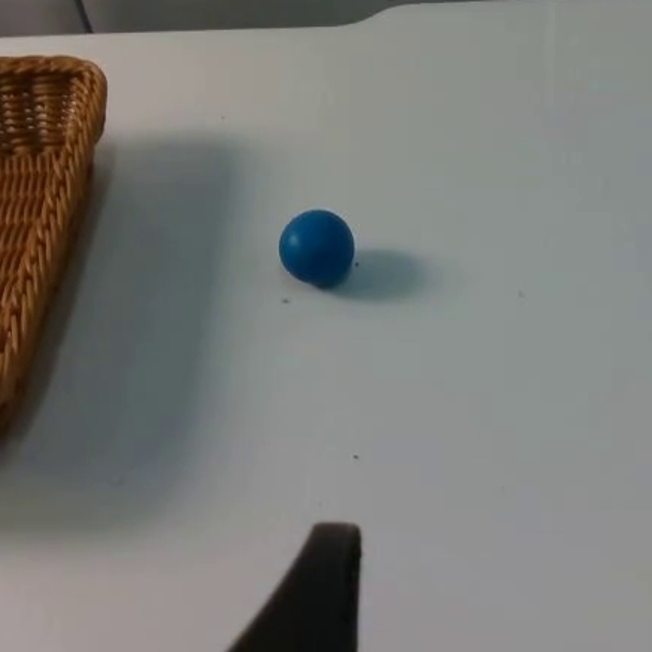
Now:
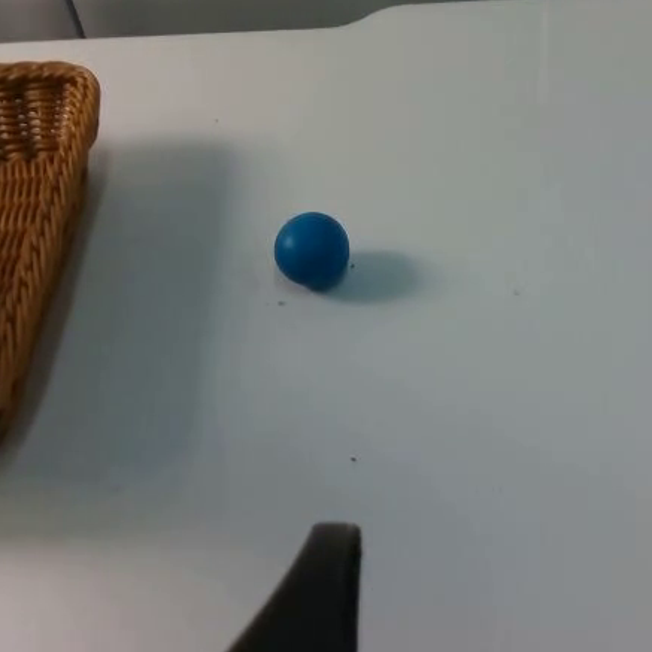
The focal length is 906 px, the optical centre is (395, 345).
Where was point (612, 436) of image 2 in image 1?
[615, 437]
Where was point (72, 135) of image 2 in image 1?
[78, 129]
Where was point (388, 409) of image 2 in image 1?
[391, 407]
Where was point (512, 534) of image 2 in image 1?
[514, 534]
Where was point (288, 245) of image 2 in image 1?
[293, 243]
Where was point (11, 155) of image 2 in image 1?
[17, 149]
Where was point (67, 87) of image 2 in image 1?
[74, 81]
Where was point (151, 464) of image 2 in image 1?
[154, 459]
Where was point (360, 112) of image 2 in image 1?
[366, 111]
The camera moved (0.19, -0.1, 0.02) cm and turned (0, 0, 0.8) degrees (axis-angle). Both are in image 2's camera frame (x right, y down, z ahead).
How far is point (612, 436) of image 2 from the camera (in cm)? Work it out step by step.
Match in image 1: (615, 437)
Lens distortion: small
With the camera's turn undone = (615, 437) rotated by (0, 0, -0.8) degrees = (616, 434)
Parallax in x = 616 - 612 = 4 px, too small to triangulate
Estimated depth ≈ 45.3 cm
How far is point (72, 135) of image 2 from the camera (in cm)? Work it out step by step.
Match in image 1: (78, 129)
Lens distortion: small
With the camera's turn undone = (78, 129) rotated by (0, 0, -0.8) degrees = (75, 133)
Parallax in x = 75 - 72 = 3 px, too small to triangulate
Estimated depth ≈ 55.9 cm
